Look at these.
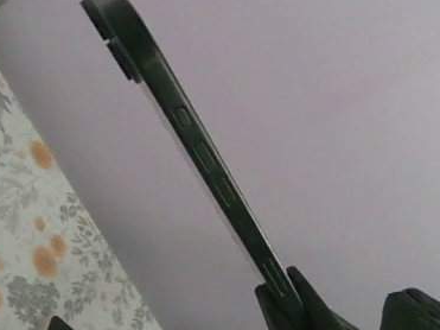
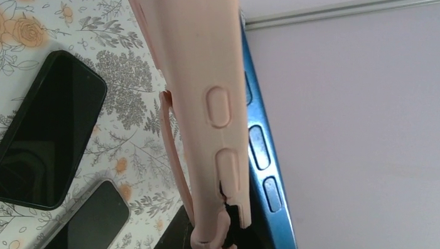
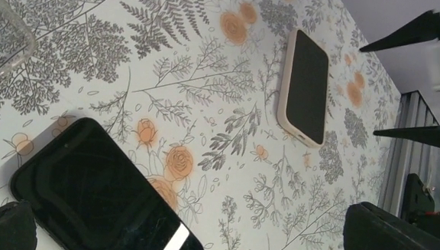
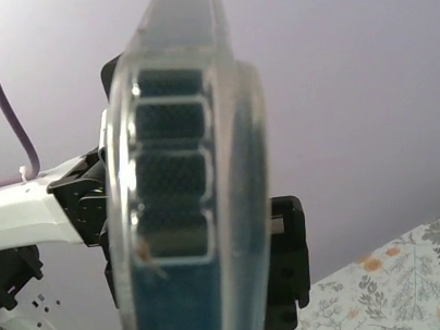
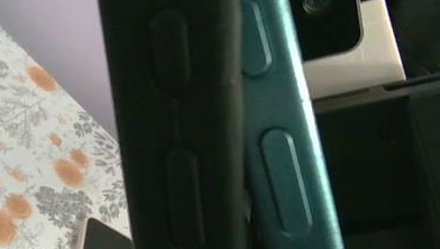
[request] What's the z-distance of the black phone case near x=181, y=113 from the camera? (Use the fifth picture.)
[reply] 4.6 centimetres
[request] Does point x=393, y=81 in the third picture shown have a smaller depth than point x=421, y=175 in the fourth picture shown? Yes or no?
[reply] Yes
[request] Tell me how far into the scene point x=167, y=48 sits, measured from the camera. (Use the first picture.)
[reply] 74.6 centimetres
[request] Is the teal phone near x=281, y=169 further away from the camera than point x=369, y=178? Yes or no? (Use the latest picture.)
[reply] No
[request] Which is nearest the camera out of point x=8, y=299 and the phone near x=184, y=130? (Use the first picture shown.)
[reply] The phone near x=184, y=130
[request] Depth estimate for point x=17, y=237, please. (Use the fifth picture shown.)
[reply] 43.9 centimetres
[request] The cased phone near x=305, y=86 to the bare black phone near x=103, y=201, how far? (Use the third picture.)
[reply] 28.7 centimetres
